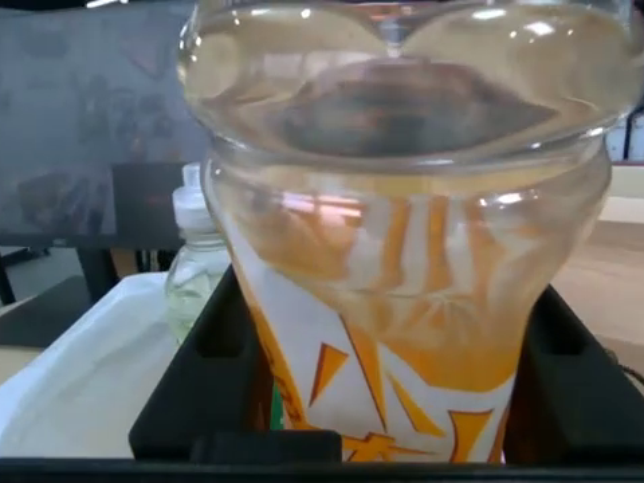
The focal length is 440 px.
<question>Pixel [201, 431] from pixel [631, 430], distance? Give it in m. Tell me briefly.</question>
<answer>Roughly 0.064 m.</answer>
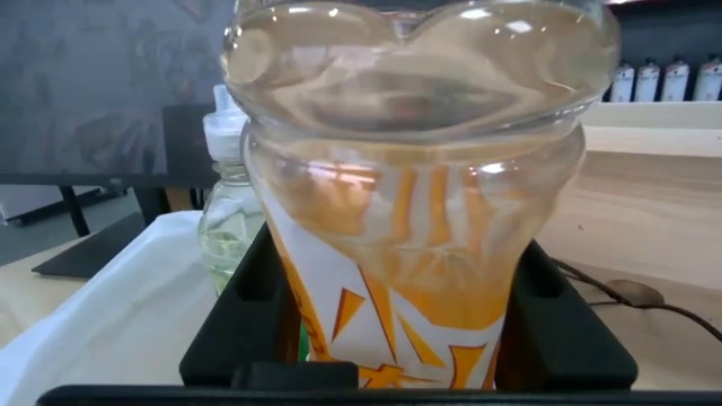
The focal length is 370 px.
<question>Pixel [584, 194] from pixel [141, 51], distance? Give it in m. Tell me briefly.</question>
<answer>Roughly 0.530 m.</answer>
